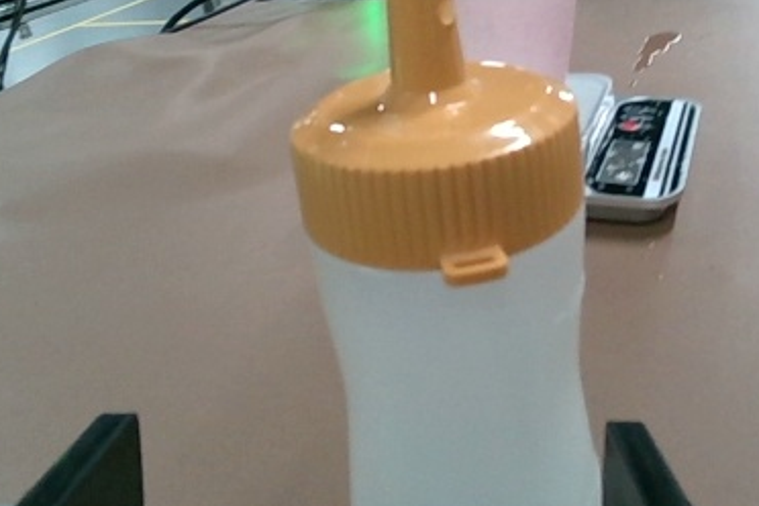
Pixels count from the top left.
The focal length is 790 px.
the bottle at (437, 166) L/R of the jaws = right
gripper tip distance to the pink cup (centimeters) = 29.4
